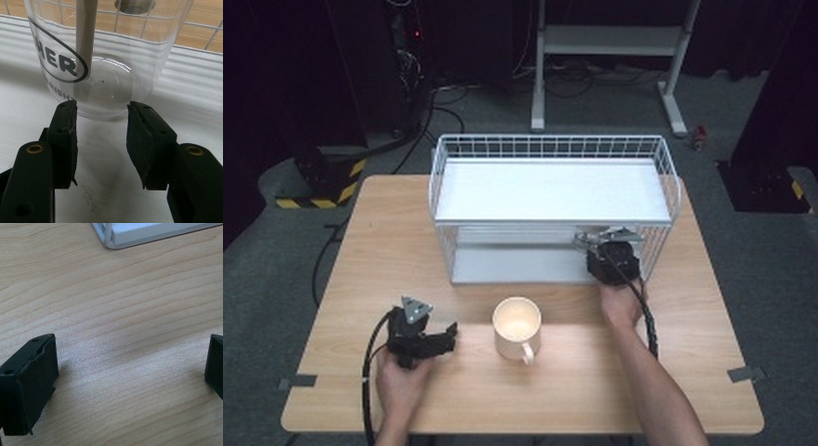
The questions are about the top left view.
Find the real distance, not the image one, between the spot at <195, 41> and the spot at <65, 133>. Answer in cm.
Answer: Approx. 17.8 cm
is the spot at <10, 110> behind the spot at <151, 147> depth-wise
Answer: Yes
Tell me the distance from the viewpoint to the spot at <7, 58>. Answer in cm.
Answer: Approx. 14.9 cm
